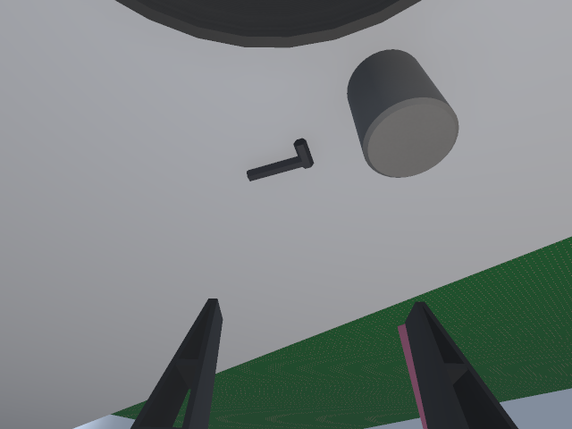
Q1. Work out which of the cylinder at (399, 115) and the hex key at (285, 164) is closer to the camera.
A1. cylinder

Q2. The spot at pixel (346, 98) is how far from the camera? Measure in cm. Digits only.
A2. 15

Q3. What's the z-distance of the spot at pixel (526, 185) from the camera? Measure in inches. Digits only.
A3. 7

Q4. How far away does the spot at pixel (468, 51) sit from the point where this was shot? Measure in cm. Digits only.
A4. 13

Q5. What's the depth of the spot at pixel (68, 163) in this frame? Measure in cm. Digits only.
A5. 17

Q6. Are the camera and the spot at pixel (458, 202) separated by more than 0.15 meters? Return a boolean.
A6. true

